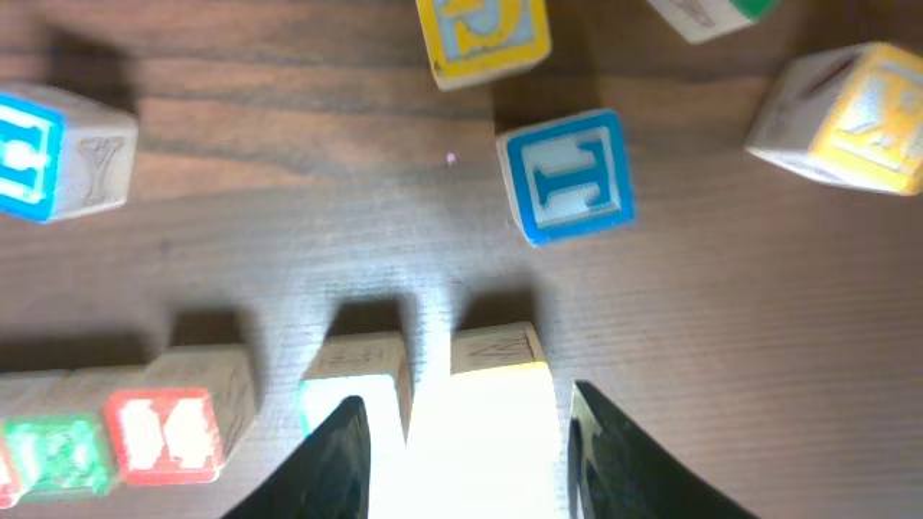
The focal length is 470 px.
Q1. If you stuck a marker halfway between the block at (563, 156) and the wooden cube at (68, 137), which side of the marker would the wooden cube at (68, 137) be on, left or right?
A1. Left

Q2. If this photo were mirrored left to right, would the wooden cube at (68, 137) end up on the left half?
A2. No

Q3. After a quarter turn clockwise of the image, which of the yellow-faced cube at (488, 36) or the wooden cube at (68, 137) lies closer to the left edge?
A3. The wooden cube

